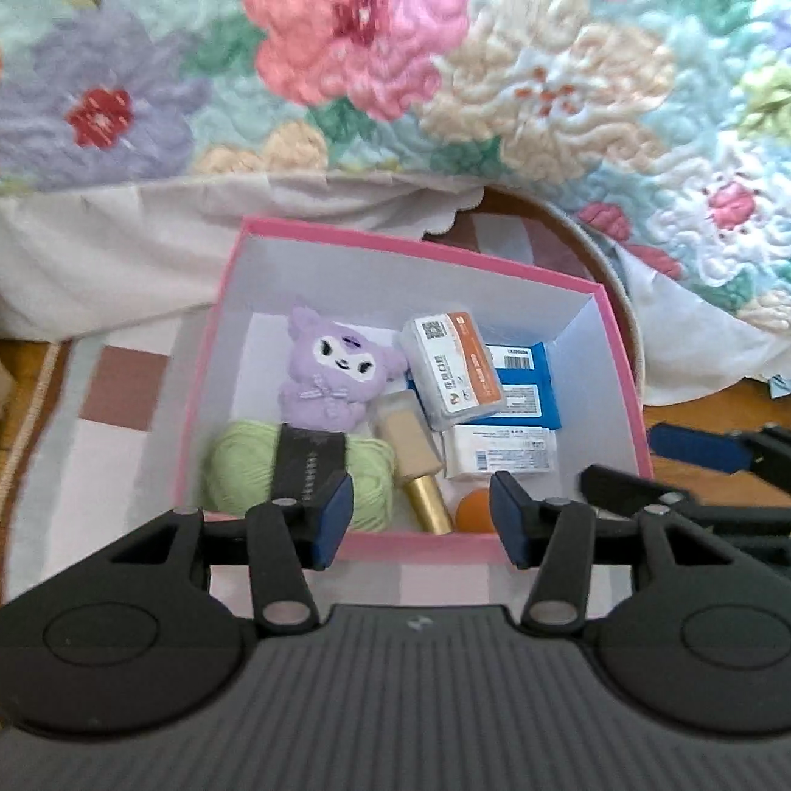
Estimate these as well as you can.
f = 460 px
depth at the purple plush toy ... 0.33 m
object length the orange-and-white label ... 0.08 m
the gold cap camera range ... 0.32 m
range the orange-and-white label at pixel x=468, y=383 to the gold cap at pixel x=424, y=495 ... 0.09 m
